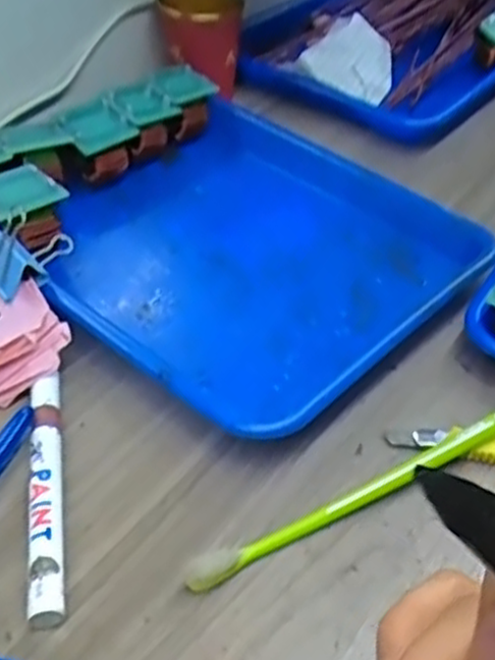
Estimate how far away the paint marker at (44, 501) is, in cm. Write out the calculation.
Edge pixels: (47, 375), (46, 628)
True size across the line of sight: about 12.1 cm
Apparent size = sqrt((47 - 46)^2 + (628 - 375)^2) = 253 px
Focal length: about 770 px
Depth = focal length * true size / apparent size = 770 * 12.1 / 253 = 36.8 cm
